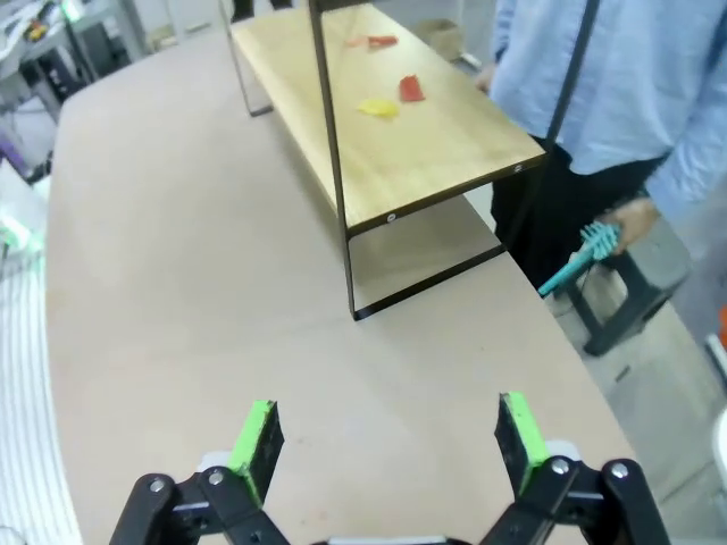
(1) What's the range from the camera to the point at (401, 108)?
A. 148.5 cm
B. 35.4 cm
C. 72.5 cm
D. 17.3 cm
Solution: B. 35.4 cm
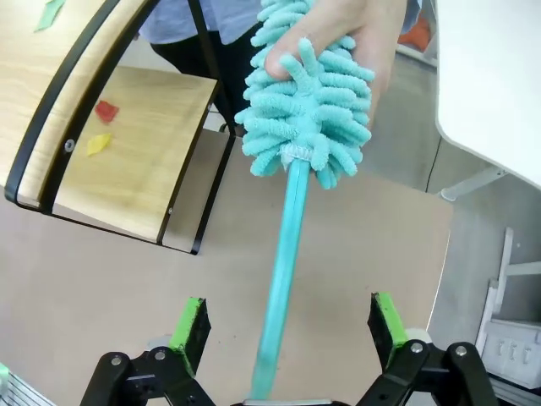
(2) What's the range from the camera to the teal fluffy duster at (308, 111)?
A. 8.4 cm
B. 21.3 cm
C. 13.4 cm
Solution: C. 13.4 cm
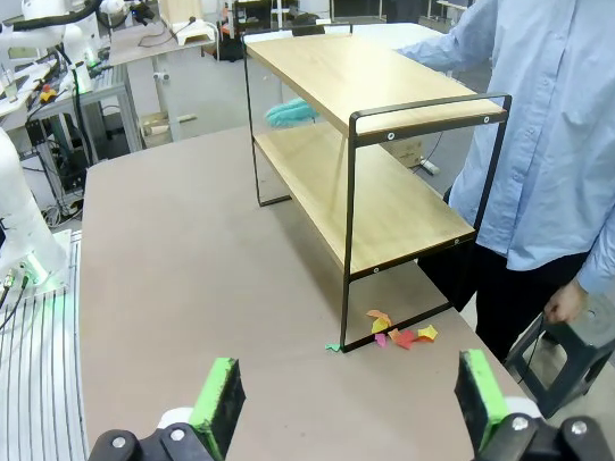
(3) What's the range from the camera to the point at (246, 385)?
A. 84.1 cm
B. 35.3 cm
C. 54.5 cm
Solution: C. 54.5 cm
